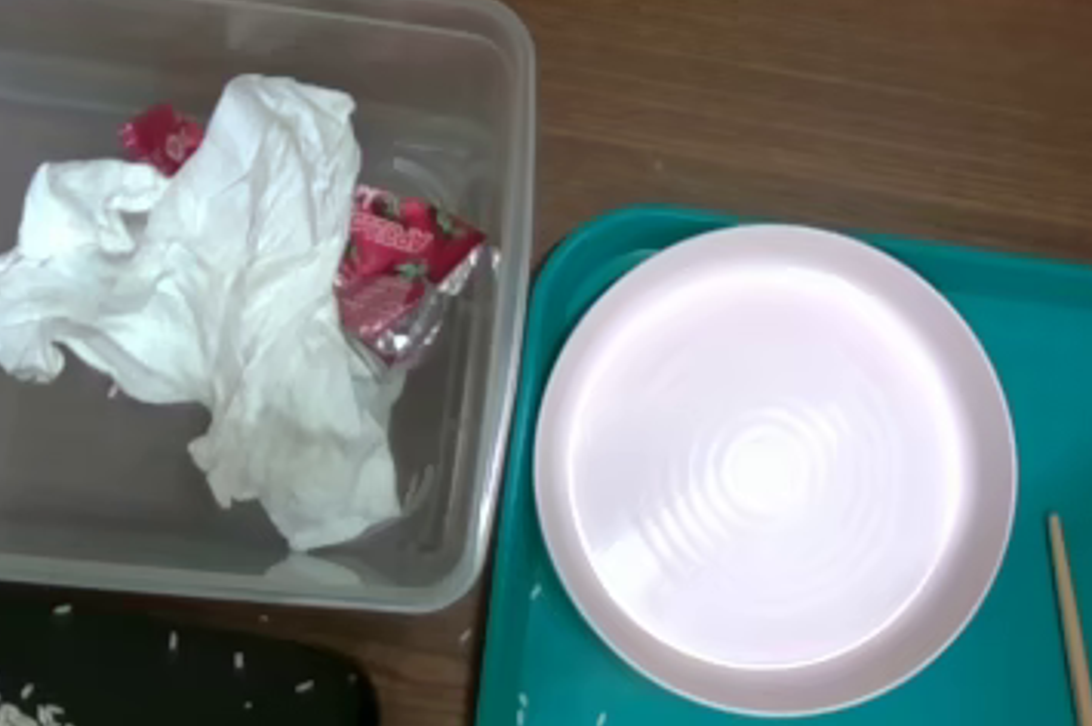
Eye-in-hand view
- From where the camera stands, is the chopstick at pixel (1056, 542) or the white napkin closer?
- The white napkin
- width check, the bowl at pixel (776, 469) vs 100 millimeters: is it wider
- Yes
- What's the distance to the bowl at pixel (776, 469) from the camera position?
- Approximately 396 millimeters
